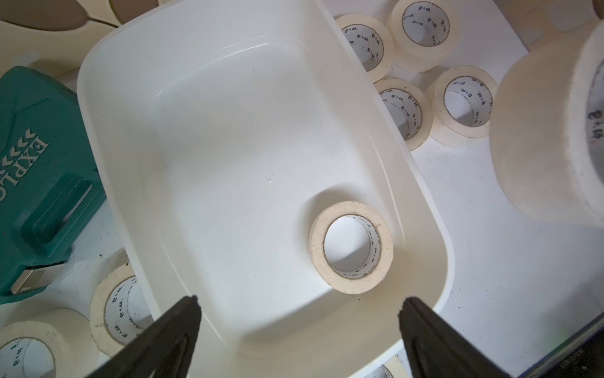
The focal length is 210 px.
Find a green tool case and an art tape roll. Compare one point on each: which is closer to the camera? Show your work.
Green tool case: at (51, 188), depth ~ 26.8 cm
Art tape roll: at (422, 24), depth ~ 37.5 cm
Depths: 26.8 < 37.5
Closer: green tool case
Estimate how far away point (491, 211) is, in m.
0.338
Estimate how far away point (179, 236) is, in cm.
30.9
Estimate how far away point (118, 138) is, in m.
0.273
